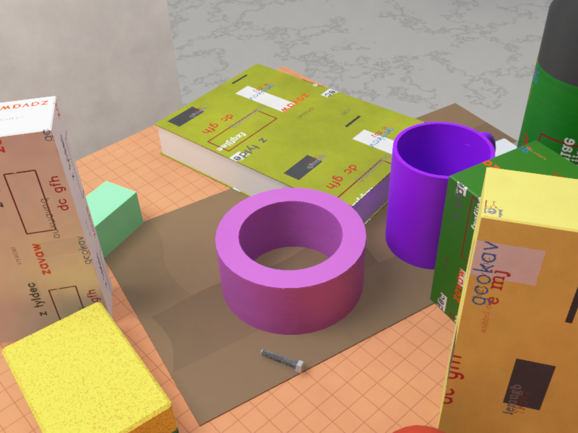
Query: Tell me how far into the scene the mug near (425,190) sits, measured from the camera. Measure in mm. A rough figure will do. Answer in JSON.
Result: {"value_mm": 466}
Query: How far away from the viewer does the bolt near (284,360) sit (mm)? A rough figure will do. Answer in JSON.
Result: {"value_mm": 442}
Query: Roughly how much farther back than pixel (40,364) is the book near (287,138) (mm)? A rough figure will do. Answer in JSON.
Result: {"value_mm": 184}
Query: Out of pixel (318,72) and pixel (190,233), which is closer in? Answer in JSON.
Result: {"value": "pixel (190,233)"}
Query: Is pixel (170,335) or is pixel (376,119) the farther one from the camera? Answer in JSON.
Result: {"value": "pixel (376,119)"}
